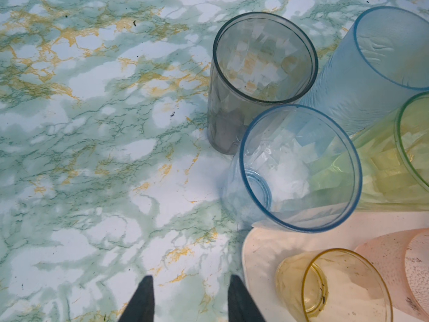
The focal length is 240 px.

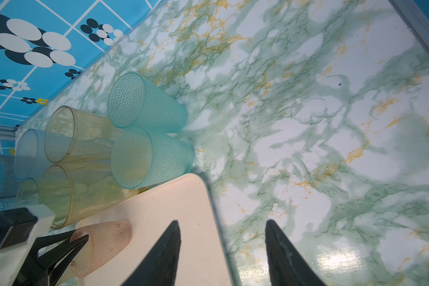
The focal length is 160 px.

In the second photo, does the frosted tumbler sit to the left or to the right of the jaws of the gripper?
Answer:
left
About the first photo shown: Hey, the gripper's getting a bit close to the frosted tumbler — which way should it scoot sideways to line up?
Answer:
right
